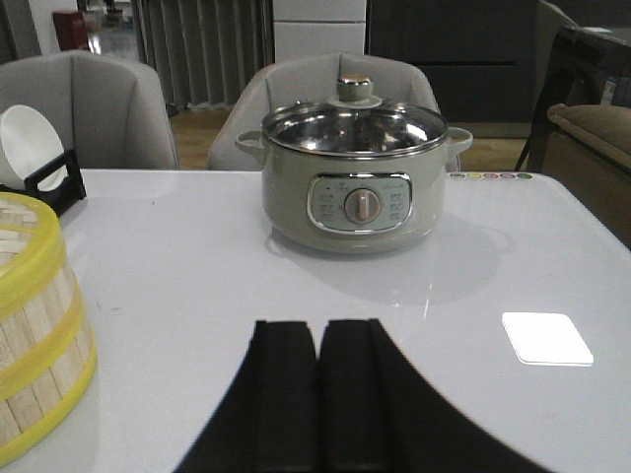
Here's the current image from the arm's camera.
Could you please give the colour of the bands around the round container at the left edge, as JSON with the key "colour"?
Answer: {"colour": "yellow"}
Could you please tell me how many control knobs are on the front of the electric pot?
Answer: One knob
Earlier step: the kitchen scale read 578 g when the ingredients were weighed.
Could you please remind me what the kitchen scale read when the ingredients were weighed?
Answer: The kitchen scale read 578 g.
Checking: how far is the grey-green electric pot @ (x=360, y=181) from my camera right now?
Answer: 52.8 cm
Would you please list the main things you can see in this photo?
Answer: Electric pot, yellow-banded round container, white plate in a black holder, white square, table, grey chairs, black gripper
Give an estimate of the distance between the grey-green electric pot @ (x=360, y=181) and pixel (x=413, y=291).
Answer: 13.6 cm
